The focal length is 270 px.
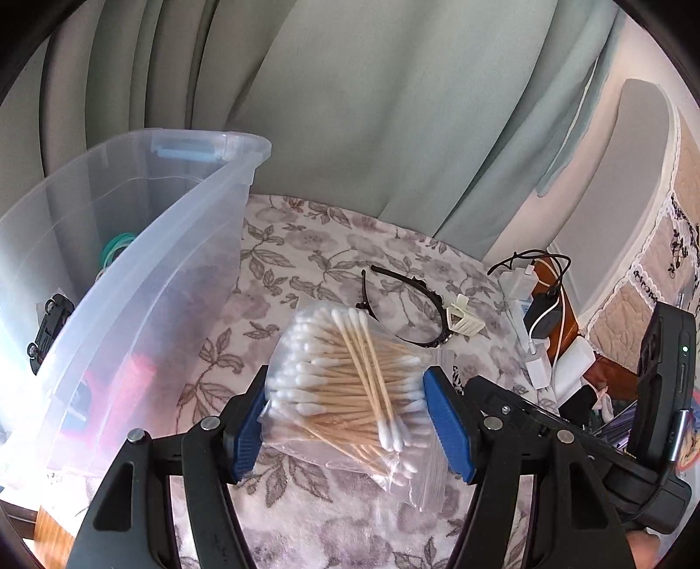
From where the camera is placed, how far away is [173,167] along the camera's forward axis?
21.9 cm

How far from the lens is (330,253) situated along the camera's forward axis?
379 mm

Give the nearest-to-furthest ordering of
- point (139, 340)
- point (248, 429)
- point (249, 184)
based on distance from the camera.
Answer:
point (248, 429) → point (139, 340) → point (249, 184)

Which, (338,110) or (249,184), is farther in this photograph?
(338,110)

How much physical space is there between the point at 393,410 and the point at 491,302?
389 mm

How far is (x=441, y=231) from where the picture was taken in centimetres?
46.1

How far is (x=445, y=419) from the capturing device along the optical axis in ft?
0.286

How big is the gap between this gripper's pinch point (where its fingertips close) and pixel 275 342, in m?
0.150

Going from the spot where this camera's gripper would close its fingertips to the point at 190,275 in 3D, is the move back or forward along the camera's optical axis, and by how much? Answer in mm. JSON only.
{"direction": "forward", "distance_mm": 32}

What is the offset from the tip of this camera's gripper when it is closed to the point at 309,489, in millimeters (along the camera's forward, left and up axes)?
(45, 31, -116)

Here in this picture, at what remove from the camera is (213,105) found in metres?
0.297

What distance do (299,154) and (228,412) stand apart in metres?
0.400

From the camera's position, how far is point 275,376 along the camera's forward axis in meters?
0.102

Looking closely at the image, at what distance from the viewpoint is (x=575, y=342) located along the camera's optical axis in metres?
0.308

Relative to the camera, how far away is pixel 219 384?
21.5 centimetres

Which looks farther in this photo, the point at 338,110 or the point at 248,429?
the point at 338,110

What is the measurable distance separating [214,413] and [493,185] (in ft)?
1.572

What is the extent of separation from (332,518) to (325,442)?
13.7cm

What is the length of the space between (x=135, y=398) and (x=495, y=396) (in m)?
0.217

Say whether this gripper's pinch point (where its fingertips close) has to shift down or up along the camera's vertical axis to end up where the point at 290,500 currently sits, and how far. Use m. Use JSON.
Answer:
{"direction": "down", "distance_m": 0.121}

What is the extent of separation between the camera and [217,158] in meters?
0.214

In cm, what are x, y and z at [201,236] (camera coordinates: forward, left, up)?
(15.8, 9.9, 4.3)

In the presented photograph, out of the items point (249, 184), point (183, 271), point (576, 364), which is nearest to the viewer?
point (183, 271)

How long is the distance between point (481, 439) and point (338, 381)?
59 mm

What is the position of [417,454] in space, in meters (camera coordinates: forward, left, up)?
(0.101, -0.030, -0.066)

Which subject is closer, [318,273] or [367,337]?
[367,337]

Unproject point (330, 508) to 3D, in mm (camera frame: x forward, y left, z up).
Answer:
(168, 15, -165)
